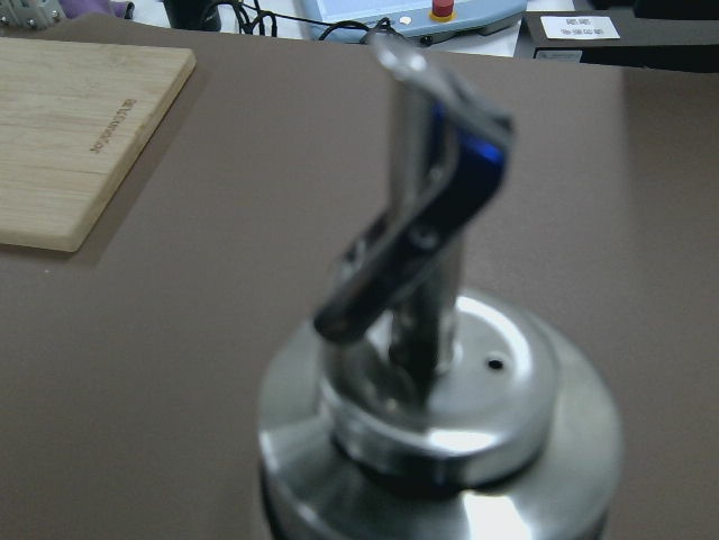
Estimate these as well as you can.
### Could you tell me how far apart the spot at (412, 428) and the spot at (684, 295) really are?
262 mm

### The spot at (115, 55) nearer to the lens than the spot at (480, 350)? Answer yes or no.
no

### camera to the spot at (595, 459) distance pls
178 mm

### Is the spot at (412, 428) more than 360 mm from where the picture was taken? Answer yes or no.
no

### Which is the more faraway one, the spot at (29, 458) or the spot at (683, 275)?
the spot at (683, 275)

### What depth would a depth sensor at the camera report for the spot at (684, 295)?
332 mm

